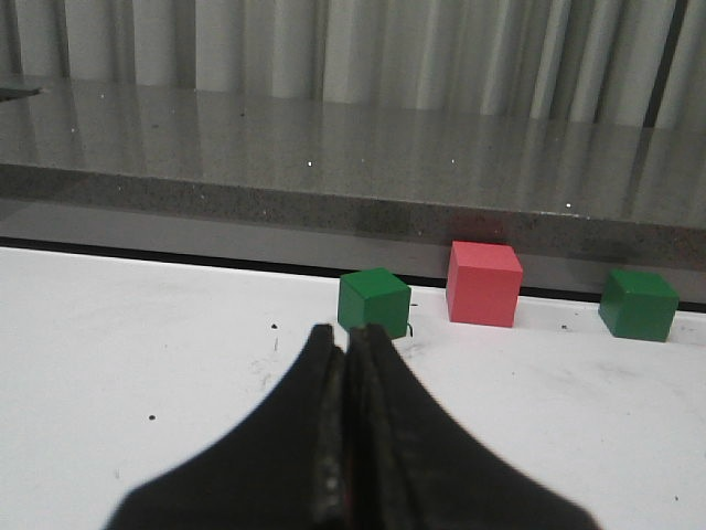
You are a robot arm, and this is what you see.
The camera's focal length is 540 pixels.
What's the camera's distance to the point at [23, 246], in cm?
62.6 cm from the camera.

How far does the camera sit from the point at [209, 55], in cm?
I'd say 116.0 cm.

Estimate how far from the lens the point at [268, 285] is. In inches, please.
About 22.6 in.

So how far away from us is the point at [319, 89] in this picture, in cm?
About 121.0 cm from the camera.

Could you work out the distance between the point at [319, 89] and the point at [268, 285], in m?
That's roughly 0.743 m.

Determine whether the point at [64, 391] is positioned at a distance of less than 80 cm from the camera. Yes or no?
Yes.

